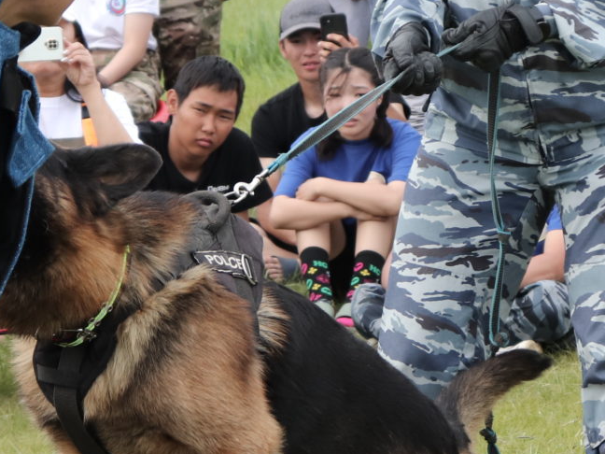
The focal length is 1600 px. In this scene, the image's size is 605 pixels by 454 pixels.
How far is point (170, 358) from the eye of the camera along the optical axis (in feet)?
10.6

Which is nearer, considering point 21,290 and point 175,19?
point 21,290

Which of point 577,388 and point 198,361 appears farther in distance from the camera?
point 577,388

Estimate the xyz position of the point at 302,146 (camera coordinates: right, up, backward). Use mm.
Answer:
(1, 169, -3331)

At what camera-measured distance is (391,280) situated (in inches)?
156

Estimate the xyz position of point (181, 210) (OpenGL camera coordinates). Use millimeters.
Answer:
(-256, 36, -3404)

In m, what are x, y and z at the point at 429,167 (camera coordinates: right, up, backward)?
(0.31, 0.14, -3.85)

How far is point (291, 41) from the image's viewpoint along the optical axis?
302 inches

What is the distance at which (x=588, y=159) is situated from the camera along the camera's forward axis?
3.67 metres

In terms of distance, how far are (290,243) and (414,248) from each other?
3625mm

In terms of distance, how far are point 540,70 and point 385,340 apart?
80 centimetres

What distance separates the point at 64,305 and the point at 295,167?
4.30 meters

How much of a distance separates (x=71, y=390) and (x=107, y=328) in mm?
141

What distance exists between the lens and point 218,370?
3292 mm

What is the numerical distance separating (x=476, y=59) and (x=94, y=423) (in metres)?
1.13

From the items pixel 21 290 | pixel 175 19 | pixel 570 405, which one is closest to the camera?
pixel 21 290

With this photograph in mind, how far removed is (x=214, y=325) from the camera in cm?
332

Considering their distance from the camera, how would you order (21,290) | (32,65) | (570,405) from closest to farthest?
(21,290) < (570,405) < (32,65)

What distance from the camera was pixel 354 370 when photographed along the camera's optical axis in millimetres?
3528

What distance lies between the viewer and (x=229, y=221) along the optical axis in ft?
11.5

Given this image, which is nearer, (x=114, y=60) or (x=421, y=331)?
(x=421, y=331)

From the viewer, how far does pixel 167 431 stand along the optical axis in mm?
3255

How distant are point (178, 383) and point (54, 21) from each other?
2.87 feet
